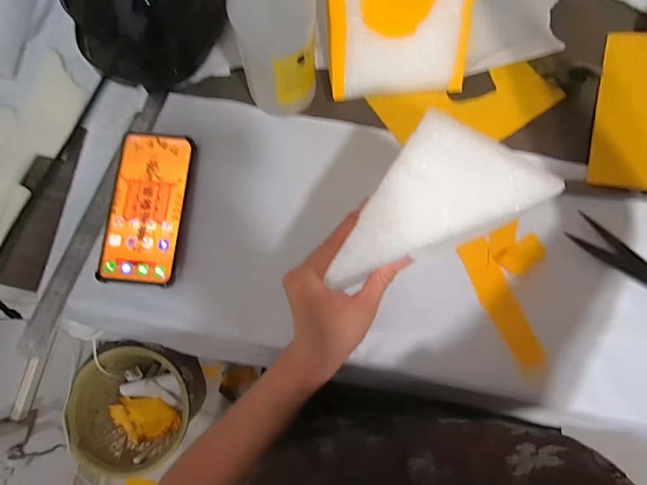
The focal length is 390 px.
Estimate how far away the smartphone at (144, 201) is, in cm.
41.4
